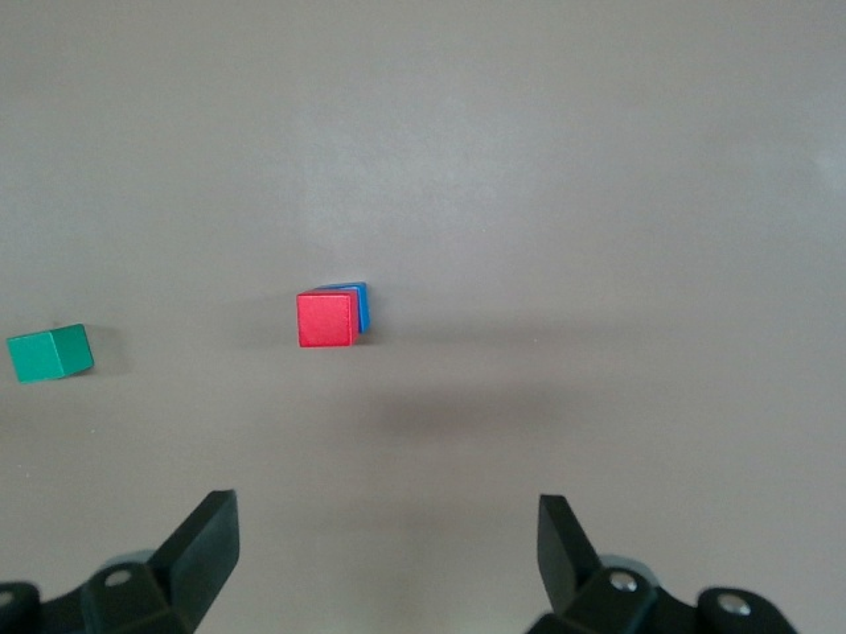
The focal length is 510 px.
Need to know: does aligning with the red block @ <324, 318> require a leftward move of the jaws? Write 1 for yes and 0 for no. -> 1
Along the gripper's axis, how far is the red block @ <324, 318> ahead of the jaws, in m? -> Approx. 0.303 metres.
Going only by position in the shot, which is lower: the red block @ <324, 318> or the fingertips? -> The fingertips.
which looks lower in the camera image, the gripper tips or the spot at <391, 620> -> The spot at <391, 620>.
